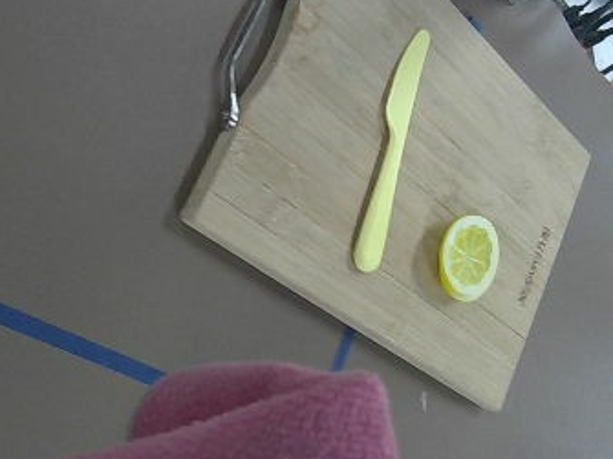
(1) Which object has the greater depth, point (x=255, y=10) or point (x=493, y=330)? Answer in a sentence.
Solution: Point (x=493, y=330), it's more distant.
